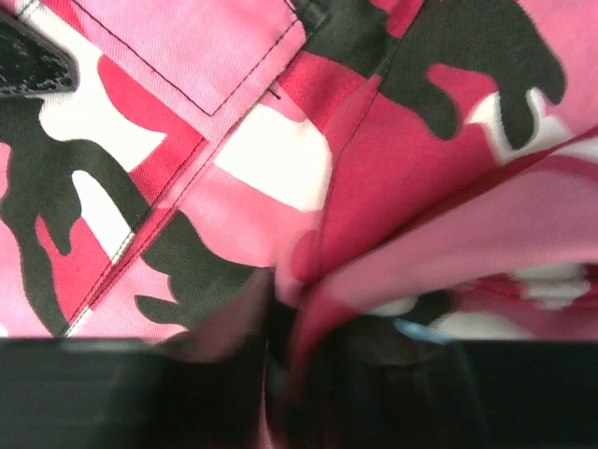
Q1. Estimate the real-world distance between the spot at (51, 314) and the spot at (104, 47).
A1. 10.5 centimeters

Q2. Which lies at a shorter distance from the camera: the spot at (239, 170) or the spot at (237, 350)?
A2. the spot at (237, 350)

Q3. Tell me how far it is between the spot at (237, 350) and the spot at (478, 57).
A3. 12.5 centimeters

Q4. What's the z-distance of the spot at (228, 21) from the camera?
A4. 12.3 centimeters

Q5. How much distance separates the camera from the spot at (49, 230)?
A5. 14.3 centimeters

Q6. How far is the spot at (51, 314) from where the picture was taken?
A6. 14.6 centimeters

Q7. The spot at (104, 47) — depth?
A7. 12.7 centimeters

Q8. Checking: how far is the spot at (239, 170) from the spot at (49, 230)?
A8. 7.9 centimeters

